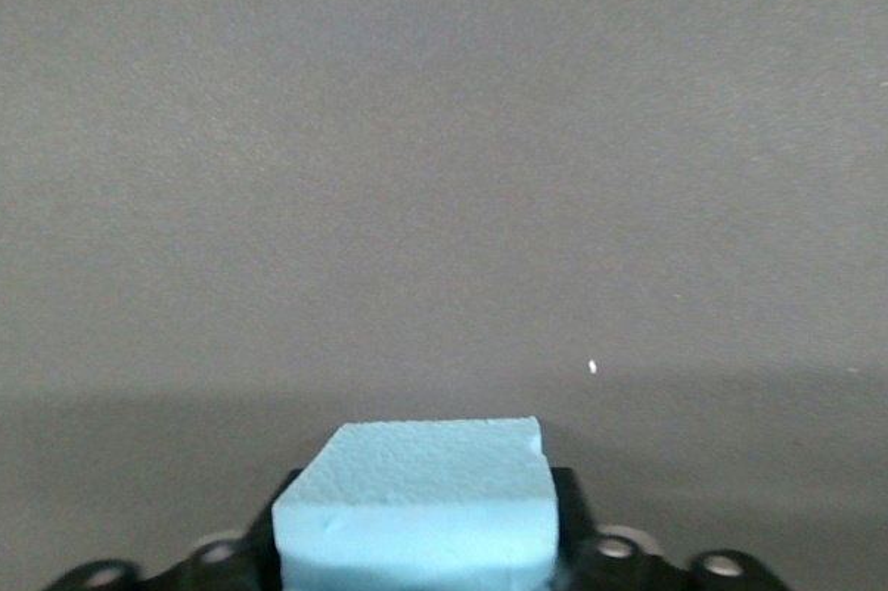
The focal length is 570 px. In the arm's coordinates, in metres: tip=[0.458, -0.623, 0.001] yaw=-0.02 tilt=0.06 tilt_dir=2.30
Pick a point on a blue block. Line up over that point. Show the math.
Blue block: at (416, 532)
Spot straight below the gripper: (433, 518)
Error right in the image ~ 0.003 m
Error up in the image ~ 0.019 m, after correcting for the viewing angle (in raw pixels, the point is below the landing spot)
Image right, in the arm's axes = (cos(yaw), sin(yaw)) = (cos(-0.02), sin(-0.02)) = (1.000, -0.020)
Image up, in the arm's axes = (-sin(yaw), cos(yaw)) = (0.020, 1.000)
Move = error right * image right + error up * image up = 0.003 * (1.000, -0.020) + 0.019 * (0.020, 1.000) = (0.003, 0.019) m
New position = tip + move = (0.458, -0.623) + (0.003, 0.019) = (0.461, -0.604) m
Distance to move = sqrt(0.003**2 + 0.019**2) = 0.019 m
Lined up before the move (within 0.02 m)? 0.019 < 0.02, so yes
